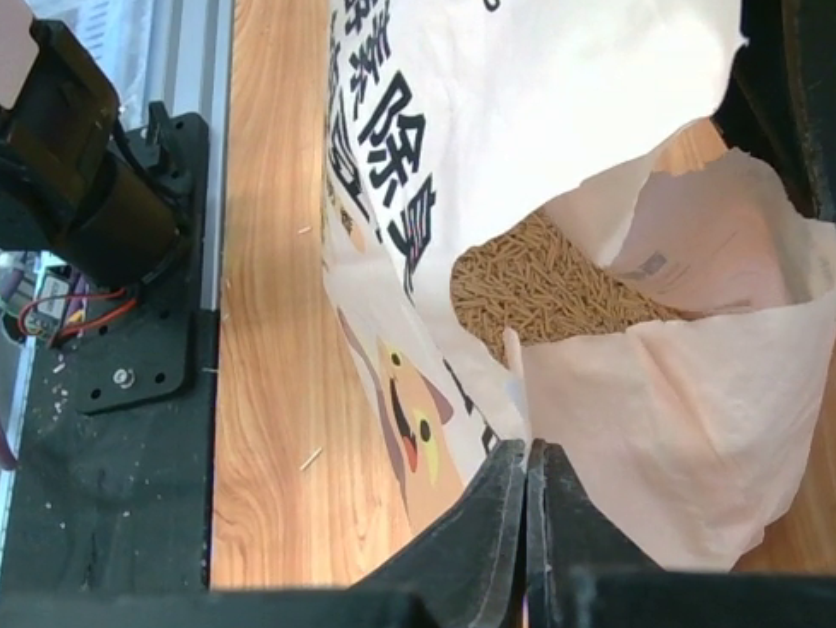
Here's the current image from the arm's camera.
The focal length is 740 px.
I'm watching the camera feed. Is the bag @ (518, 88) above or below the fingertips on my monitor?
above

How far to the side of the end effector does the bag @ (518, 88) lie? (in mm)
right by 5

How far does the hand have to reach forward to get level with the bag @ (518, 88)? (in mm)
32

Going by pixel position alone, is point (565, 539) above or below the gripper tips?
below

